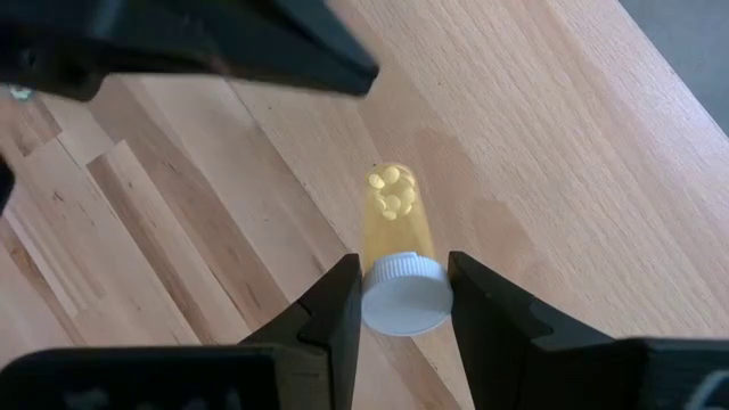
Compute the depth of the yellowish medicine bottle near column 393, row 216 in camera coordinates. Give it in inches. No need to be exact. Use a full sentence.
From the lens, the yellowish medicine bottle near column 393, row 216 is about 5in away.

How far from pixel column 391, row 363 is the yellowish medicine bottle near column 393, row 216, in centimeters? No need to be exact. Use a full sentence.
The distance of the yellowish medicine bottle near column 393, row 216 from pixel column 391, row 363 is about 25cm.

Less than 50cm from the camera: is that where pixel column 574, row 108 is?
Yes.

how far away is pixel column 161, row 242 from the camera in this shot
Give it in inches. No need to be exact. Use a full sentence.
From where the picture was taken, pixel column 161, row 242 is about 13in away.

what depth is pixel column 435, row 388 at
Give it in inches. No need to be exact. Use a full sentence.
Pixel column 435, row 388 has a depth from the camera of 13in.

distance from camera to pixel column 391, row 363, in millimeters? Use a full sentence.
From the viewpoint of this photo, pixel column 391, row 363 is 331mm away.

